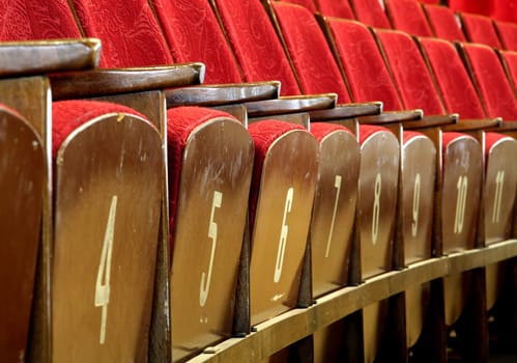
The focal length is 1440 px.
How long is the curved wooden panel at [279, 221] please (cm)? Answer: 43 cm.
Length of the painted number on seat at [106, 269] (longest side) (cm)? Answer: 25 cm.
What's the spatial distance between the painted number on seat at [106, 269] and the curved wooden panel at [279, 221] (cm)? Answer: 87 cm.
